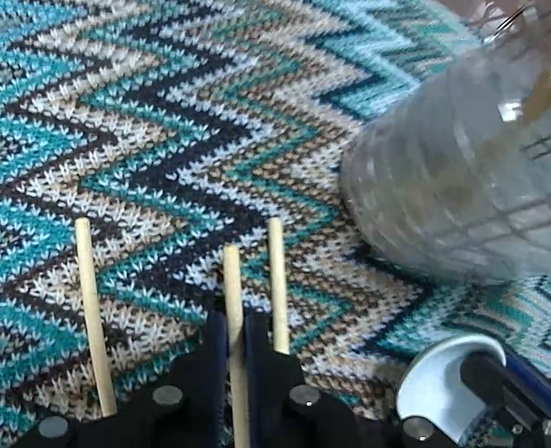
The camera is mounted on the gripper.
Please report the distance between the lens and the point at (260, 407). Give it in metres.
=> 0.077 metres
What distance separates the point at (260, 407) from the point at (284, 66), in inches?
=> 6.3 inches
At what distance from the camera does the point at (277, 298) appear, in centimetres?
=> 14.1 centimetres
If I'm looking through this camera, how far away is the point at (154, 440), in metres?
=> 0.063 metres
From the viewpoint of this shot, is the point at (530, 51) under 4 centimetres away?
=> nope
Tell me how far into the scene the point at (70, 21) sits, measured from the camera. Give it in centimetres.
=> 14.1 centimetres
